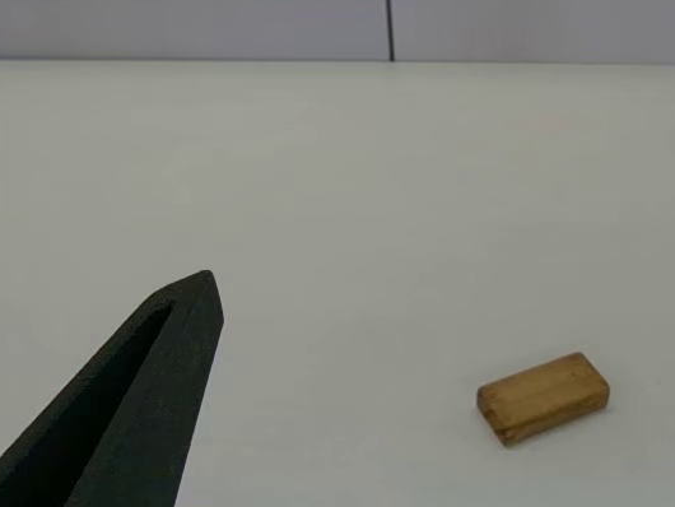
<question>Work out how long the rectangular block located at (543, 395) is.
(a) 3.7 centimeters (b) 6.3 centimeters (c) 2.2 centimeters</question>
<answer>b</answer>
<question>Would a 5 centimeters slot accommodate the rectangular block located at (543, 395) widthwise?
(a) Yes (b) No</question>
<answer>a</answer>
